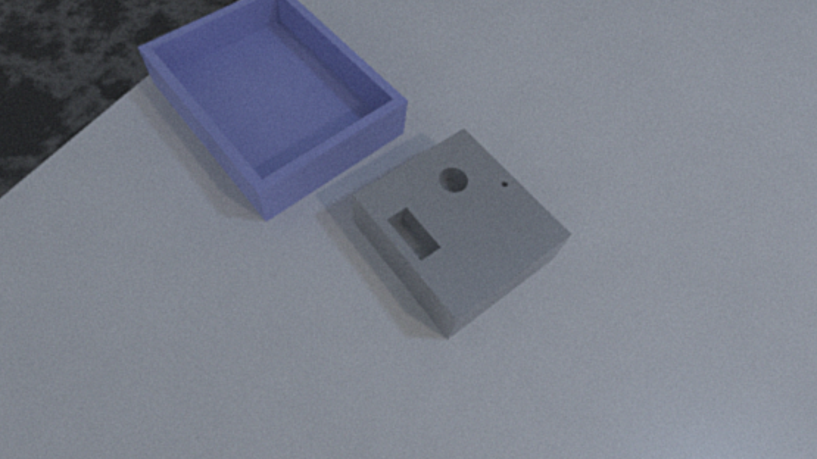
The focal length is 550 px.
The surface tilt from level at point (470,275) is 0°.
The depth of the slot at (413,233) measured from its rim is 1.7 centimeters.
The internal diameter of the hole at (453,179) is 2.1 centimeters.
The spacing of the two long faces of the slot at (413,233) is 1.7 centimeters.
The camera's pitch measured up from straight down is 28°.
